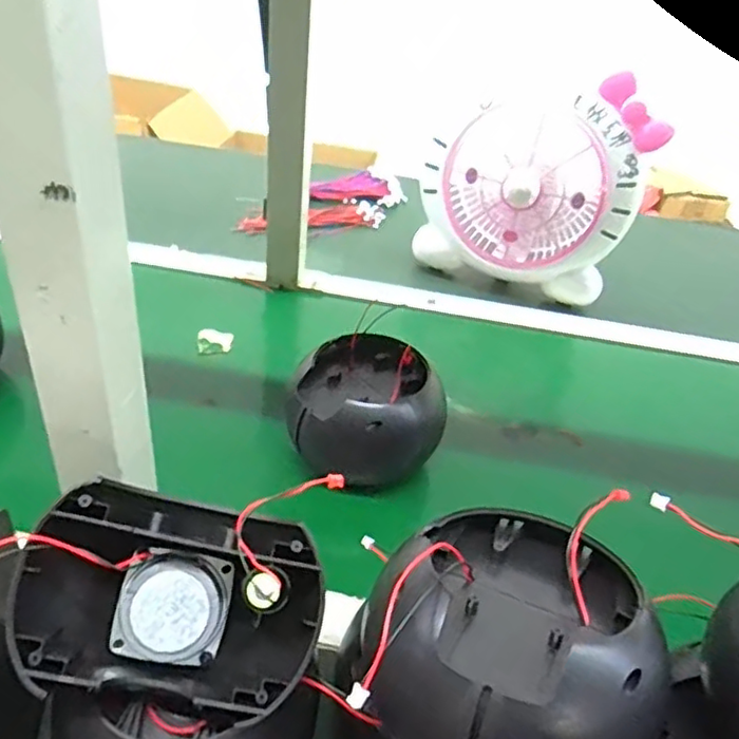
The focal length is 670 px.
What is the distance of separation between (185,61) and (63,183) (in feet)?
7.50

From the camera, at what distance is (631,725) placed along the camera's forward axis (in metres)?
0.26

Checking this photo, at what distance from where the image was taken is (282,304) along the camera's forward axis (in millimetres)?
815

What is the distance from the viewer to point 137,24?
6.910 ft

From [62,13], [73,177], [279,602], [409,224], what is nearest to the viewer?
[62,13]

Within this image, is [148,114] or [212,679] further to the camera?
[148,114]

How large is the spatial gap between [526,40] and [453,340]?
36.6cm

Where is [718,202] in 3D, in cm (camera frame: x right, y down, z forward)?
(99.6, -47.8, 191.4)

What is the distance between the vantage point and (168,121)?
7.043ft

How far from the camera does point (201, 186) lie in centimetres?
112.5

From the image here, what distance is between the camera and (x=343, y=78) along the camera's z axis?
0.77 m

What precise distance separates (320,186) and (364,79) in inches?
10.52

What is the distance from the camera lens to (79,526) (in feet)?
0.97

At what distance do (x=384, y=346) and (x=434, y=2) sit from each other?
0.39 m

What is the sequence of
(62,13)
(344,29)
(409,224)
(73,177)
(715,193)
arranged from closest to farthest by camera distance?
(62,13) < (73,177) < (344,29) < (409,224) < (715,193)

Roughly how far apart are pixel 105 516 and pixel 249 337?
533 millimetres

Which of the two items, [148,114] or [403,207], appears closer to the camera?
[403,207]

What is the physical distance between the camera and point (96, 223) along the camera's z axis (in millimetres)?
300

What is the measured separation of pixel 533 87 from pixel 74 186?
0.60 m

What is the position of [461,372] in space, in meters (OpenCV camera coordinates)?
(0.127, 0.004, 0.919)

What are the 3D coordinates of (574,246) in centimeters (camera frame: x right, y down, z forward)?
(24.5, -14.7, 80.1)

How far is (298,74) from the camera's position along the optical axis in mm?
670

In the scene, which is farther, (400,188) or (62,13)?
(400,188)
